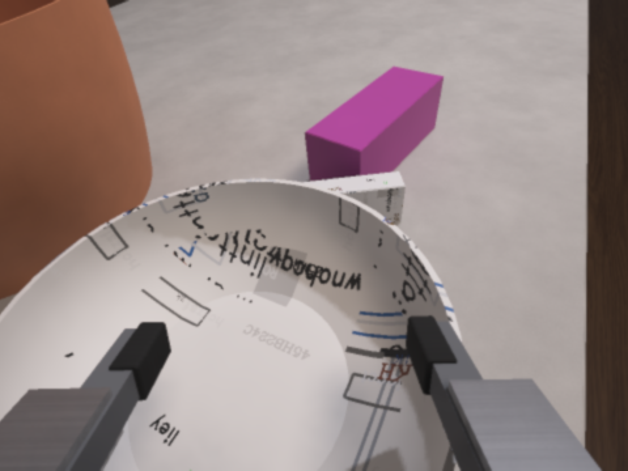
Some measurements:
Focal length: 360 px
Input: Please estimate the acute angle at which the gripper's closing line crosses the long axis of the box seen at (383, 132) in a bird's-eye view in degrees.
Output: approx. 51°
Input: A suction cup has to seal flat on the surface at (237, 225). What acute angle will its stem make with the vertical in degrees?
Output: approx. 58°
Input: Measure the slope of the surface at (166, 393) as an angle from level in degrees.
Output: approx. 0°
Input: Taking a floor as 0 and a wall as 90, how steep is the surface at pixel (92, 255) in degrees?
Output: approx. 83°
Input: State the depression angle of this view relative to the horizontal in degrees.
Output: approx. 46°
